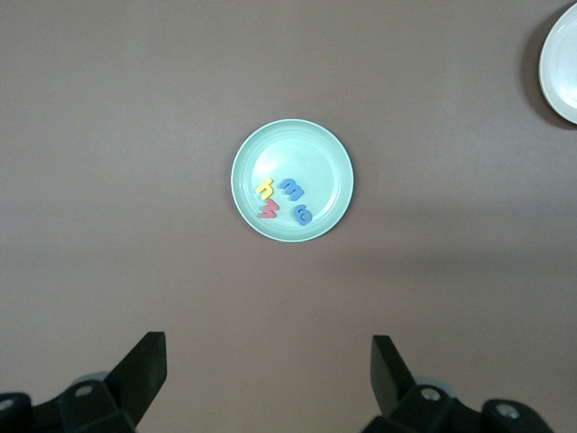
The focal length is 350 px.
**Question:** How far is the green plate near (297, 149) from where the picture was taken? Answer in millimeters. Answer in JSON.
**Answer:** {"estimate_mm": 583}

**Question:** How far is point (321, 79) from where the picture was taken? Answer in millimeters. Answer in JSON.
**Answer:** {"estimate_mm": 573}

**Question:** How far is point (494, 401) from where the picture was taken? Answer in millimeters. Answer in JSON.
**Answer:** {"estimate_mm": 99}

**Question:** How far is point (312, 394) from where the picture was taken? Answer in millimeters. Answer in JSON.
**Answer:** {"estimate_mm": 644}

**Question:** How far is point (88, 28) from where the picture was taken? Answer in millimeters. Answer in JSON.
**Answer:** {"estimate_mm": 577}

**Question:** How far is point (489, 52) from where the picture was taken? Answer in millimeters. Answer in JSON.
**Answer:** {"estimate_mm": 558}

**Question:** What depth would a depth sensor at the camera report for point (521, 260)? Answer in millimeters. Answer in JSON.
**Answer:** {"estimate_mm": 599}

**Question:** Under 200 mm from the camera, point (387, 342)? Answer in JSON.
**Answer:** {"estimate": true}

